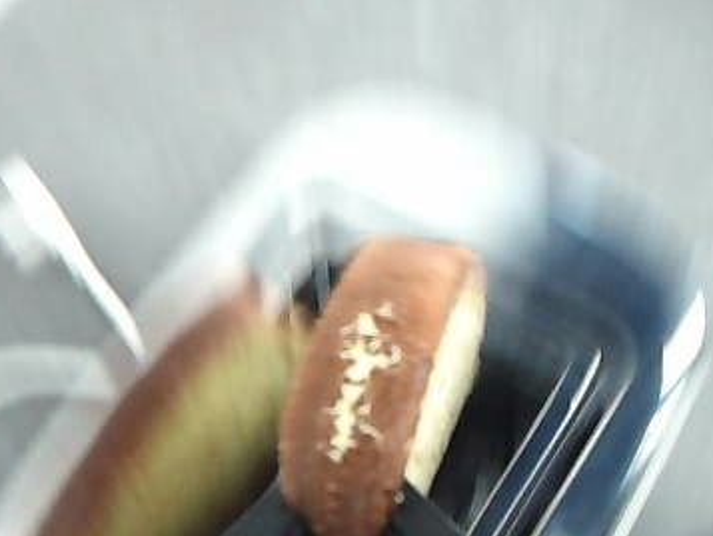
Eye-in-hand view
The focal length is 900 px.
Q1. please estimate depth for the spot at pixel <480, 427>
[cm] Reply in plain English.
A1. The range from the camera to the spot at pixel <480, 427> is 28.7 centimetres.

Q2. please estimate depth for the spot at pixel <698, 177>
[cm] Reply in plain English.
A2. The range from the camera to the spot at pixel <698, 177> is 52.0 centimetres.

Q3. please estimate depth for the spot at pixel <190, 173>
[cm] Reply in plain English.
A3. The range from the camera to the spot at pixel <190, 173> is 58.3 centimetres.

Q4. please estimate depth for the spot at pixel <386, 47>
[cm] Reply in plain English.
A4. The range from the camera to the spot at pixel <386, 47> is 60.3 centimetres.

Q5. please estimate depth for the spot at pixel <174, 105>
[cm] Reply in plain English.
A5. The range from the camera to the spot at pixel <174, 105> is 61.0 centimetres.

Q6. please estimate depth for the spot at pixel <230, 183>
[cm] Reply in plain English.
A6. The range from the camera to the spot at pixel <230, 183> is 57.4 centimetres.

